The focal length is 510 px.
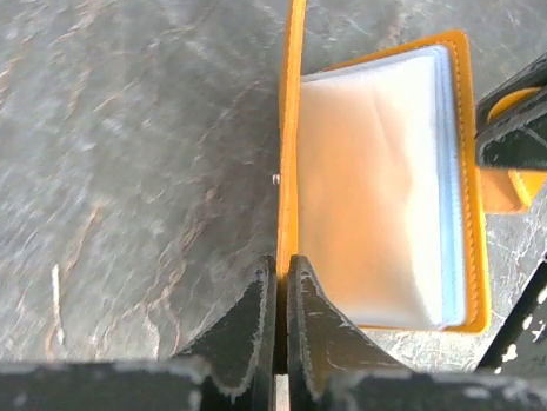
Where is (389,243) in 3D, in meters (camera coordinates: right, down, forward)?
(0.038, 0.012, 0.165)

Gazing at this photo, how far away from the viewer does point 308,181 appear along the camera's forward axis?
188 mm

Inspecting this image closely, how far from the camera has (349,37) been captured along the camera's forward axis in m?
0.228

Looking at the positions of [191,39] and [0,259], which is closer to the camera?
[0,259]

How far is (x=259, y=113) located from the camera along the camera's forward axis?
217mm

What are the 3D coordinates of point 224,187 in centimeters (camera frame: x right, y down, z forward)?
(-2.0, -0.7, 21.2)

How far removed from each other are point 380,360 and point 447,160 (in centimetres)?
10.1

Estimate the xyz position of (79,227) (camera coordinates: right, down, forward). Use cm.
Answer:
(-7.5, 0.9, 20.0)

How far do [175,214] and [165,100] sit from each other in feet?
0.154

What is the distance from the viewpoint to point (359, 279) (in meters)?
0.171

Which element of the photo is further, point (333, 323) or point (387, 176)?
point (387, 176)

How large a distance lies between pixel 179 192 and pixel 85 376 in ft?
0.581

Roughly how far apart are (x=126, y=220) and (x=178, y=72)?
6.4cm

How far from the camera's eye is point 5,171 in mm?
197

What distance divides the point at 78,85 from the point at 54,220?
54 millimetres

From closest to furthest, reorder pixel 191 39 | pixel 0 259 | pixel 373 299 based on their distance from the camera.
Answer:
pixel 373 299
pixel 0 259
pixel 191 39

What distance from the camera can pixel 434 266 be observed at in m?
0.157

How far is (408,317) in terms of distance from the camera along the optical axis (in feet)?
0.527

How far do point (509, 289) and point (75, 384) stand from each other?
236 mm

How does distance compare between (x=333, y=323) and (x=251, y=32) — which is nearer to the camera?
(x=333, y=323)

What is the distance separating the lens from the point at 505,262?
0.766 ft

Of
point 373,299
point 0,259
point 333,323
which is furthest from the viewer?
point 0,259

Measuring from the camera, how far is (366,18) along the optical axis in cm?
23.0
